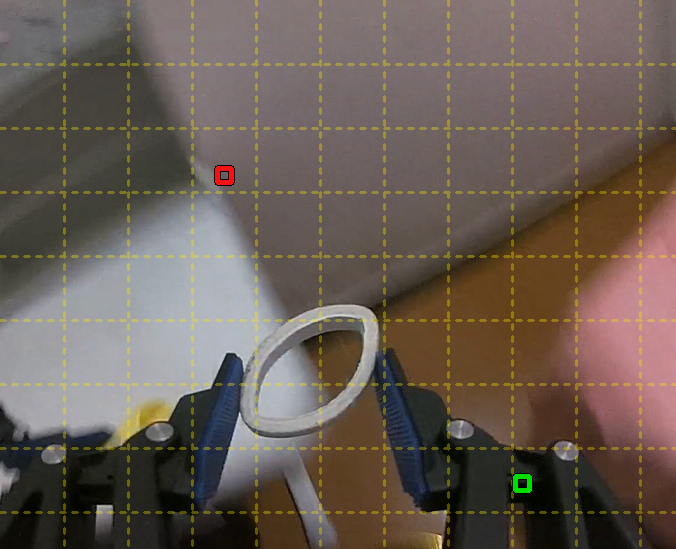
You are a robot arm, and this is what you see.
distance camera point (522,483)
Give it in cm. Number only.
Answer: 7.0
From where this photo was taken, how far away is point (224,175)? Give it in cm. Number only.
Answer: 71.3
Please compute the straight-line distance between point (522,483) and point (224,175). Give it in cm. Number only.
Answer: 74.6
